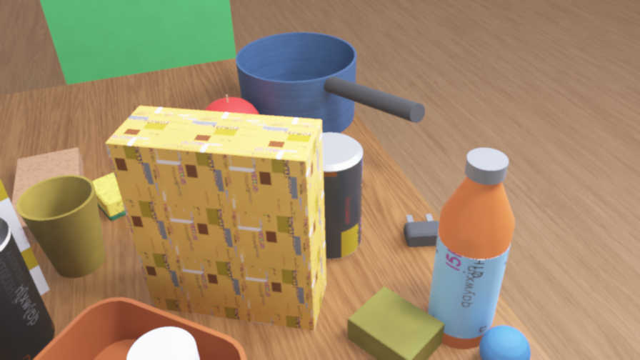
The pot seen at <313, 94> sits 0.746 metres from the camera.
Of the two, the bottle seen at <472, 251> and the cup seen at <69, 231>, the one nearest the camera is the bottle.
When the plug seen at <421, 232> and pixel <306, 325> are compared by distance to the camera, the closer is pixel <306, 325>.
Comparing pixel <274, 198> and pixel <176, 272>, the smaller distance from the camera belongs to pixel <274, 198>.
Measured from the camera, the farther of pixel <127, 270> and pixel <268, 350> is pixel <127, 270>.
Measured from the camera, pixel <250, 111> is 0.735 metres away.
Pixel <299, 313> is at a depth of 0.517 metres.
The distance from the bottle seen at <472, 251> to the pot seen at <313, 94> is 0.373 metres.
